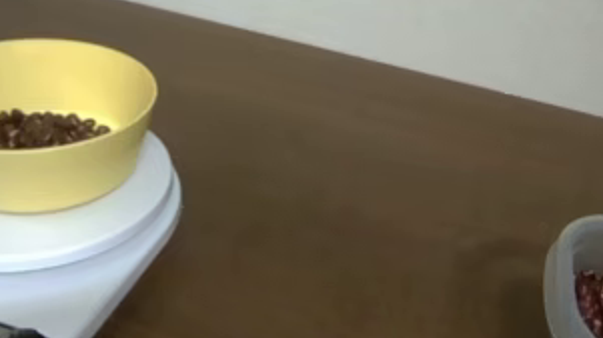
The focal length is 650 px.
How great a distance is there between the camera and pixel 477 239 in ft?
1.377

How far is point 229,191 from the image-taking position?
1.427 feet

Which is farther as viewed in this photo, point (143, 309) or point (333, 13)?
point (333, 13)

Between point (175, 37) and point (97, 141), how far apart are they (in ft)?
1.103

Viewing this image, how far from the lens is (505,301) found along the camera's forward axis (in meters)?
0.374

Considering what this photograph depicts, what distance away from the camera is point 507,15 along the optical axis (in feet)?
1.878

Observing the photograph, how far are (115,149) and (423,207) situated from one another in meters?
0.210

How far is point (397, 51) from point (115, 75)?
1.038 ft

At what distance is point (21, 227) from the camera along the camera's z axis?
33.0 centimetres

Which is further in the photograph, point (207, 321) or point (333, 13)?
point (333, 13)

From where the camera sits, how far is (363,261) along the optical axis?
39.0 cm

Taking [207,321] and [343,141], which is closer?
[207,321]

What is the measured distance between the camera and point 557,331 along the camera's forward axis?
26.3 centimetres

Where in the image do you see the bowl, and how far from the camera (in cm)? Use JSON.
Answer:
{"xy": [31, 155], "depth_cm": 30.1}

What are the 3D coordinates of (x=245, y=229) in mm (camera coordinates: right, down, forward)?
(-32, 36, 405)

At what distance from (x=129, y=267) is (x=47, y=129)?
10.2 centimetres

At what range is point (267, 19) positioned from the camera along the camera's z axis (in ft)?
2.141

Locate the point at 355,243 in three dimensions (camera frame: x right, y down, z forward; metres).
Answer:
(0.035, 0.045, 0.404)
